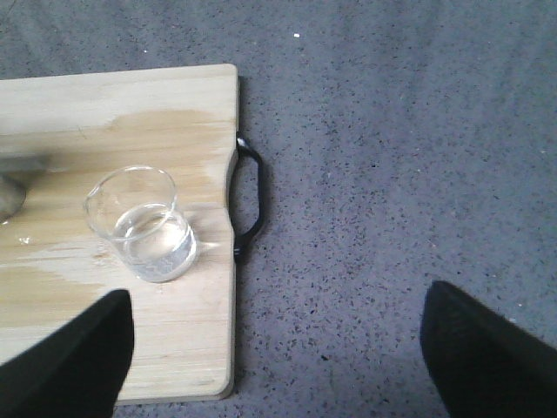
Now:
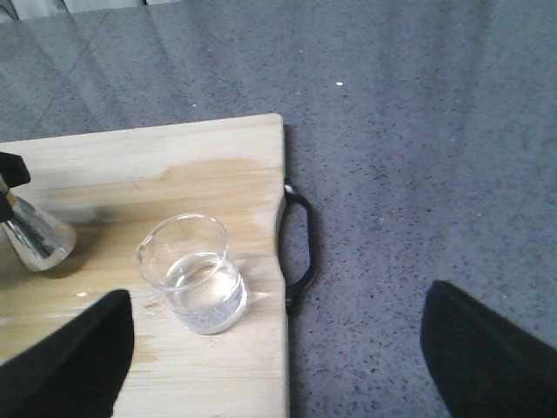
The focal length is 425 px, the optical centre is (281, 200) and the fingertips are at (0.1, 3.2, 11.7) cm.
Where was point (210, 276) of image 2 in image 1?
[159, 227]
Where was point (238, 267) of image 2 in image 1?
[188, 219]
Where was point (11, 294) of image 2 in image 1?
out of view
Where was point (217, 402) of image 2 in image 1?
[166, 344]
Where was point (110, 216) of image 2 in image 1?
[55, 166]
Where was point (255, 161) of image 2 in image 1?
[207, 113]
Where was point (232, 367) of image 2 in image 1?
[181, 312]
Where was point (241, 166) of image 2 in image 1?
[193, 118]
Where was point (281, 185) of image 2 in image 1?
[233, 138]
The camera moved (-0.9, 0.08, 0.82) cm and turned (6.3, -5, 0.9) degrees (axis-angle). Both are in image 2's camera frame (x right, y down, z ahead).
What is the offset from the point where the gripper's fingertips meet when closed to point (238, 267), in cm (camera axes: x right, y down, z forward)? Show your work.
Same point in image 1: (188, 219)
Lens distortion: small
Without the rotation = (188, 219) rotated by (-6.3, 5, -0.9) degrees = (226, 267)
Parallax in x = 226 - 238 = -12 px
Pixels from centre = 226 - 281 = -55 px
Depth = (focal length × move right - pixels from centre × move ahead) / parallax = (425 × (-0.9) - (-55) × 0.82) / (-12) = (-382.5 - (-45.1)) / (-12) = -337.4 / (-12) = 28.1 cm
Right of the camera = (x - centre x) × depth / focal length = (238 - 281) × 28.1 / 425 = -2.8 cm
Down from the camera = (y - centre y) × depth / focal length = (267 - 200) × 28.1 / 425 = 4.4 cm
From the fingertips = (right, down, depth) - fingertips = (-2.8, 4.4, 28.1) - (0.1, 3.2, 11.7) = (-2.9, 1.2, 16.4) cm
Would the fingertips close on that exact spot? no
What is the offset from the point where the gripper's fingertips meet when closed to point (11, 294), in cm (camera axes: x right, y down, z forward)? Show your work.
Same point in image 1: out of view, so can't triangulate
Depth ≈ 29.8 cm
Right of the camera ≈ -18.7 cm
Down from the camera ≈ 6.6 cm
From the fingertips = (right, down, depth) - fingertips = (-18.7, 6.6, 29.8) - (0.1, 3.2, 11.7) = (-18.8, 3.4, 18.1) cm
Would the fingertips close on that exact spot? no
